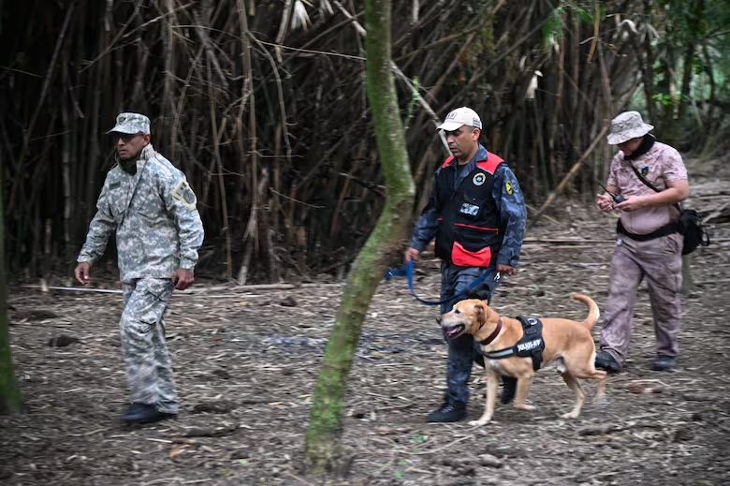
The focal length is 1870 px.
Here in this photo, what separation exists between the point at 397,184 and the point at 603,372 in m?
2.60

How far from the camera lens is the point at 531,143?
20.6 m

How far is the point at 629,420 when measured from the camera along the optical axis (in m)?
9.24

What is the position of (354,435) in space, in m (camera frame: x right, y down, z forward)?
(-0.05, 0.92, 8.93)

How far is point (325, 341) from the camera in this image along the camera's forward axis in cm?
1273

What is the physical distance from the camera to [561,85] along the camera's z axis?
19812 millimetres

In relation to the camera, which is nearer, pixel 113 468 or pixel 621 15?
pixel 113 468

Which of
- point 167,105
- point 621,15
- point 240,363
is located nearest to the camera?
point 240,363

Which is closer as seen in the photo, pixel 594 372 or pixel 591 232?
pixel 594 372

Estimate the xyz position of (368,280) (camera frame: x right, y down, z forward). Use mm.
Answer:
(13, 152, 7586)

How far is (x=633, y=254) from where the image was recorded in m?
11.2

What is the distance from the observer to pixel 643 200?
10.7 metres

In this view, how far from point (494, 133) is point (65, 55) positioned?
6070 millimetres

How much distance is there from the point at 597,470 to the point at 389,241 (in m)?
1.46

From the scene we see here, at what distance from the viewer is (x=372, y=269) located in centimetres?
758

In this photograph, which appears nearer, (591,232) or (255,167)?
(255,167)

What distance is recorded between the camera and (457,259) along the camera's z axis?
9.33 m

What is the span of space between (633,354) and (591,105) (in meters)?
9.37

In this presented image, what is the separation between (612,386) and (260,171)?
511 centimetres

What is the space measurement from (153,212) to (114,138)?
6052 millimetres

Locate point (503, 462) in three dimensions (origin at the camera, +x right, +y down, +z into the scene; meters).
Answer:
(0.62, 0.97, 8.30)

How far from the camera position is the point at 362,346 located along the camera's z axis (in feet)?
41.1

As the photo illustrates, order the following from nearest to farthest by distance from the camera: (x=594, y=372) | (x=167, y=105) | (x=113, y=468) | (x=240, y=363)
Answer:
(x=113, y=468) → (x=594, y=372) → (x=240, y=363) → (x=167, y=105)
